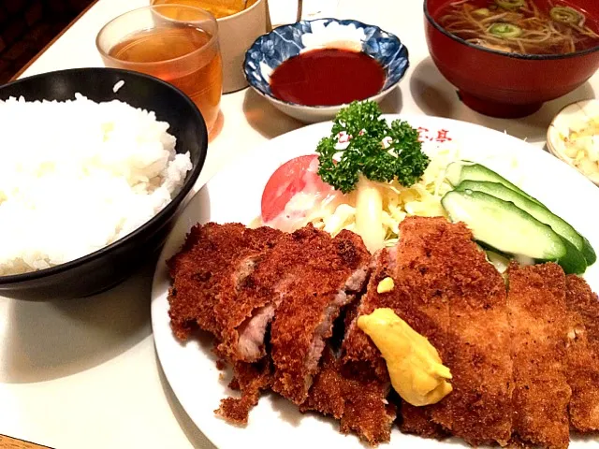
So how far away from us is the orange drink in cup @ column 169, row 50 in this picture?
It's roughly 48.0 cm from the lens.
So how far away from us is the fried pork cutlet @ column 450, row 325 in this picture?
It's roughly 34.5 cm from the lens.
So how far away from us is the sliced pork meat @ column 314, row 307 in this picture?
It's roughly 34.5 cm from the lens.
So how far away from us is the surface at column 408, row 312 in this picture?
It's roughly 34.6 cm from the lens.
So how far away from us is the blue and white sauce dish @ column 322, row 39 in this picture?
It's roughly 52.8 cm from the lens.
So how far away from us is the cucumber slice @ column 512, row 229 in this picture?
It's roughly 39.0 cm from the lens.
